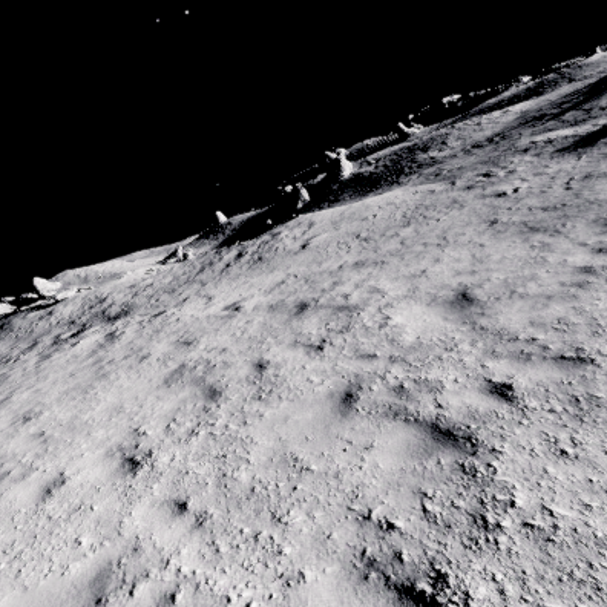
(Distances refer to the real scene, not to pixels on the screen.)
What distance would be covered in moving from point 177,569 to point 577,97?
4216 centimetres

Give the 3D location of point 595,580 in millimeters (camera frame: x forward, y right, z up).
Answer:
(3599, 2054, -1986)

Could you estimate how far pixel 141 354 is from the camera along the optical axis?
12.1m

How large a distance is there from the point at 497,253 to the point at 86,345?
1276 cm

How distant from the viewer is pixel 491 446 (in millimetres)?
5256

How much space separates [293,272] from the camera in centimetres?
1843

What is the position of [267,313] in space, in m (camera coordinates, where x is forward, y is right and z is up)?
(13.10, -1.02, -0.32)

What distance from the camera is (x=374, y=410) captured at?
6496 mm

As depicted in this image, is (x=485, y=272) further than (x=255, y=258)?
No

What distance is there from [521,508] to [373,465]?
4.96 feet

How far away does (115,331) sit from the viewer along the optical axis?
17.4 m

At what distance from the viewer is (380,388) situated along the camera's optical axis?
7057 mm

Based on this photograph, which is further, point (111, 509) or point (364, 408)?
point (364, 408)

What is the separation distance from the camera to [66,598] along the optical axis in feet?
13.6

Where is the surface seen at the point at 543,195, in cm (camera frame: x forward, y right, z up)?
(1571, 692, 307)

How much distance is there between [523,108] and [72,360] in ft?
172

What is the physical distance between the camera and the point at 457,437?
553cm

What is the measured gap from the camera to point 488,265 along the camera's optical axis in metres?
11.2

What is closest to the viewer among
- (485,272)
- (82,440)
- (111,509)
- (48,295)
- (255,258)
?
(111,509)

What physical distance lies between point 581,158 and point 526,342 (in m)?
14.4

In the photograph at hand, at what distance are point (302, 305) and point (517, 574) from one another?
933 cm

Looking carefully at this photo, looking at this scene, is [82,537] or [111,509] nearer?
[82,537]

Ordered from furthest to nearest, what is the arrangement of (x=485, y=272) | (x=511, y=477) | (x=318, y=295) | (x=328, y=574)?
(x=318, y=295) > (x=485, y=272) > (x=511, y=477) > (x=328, y=574)
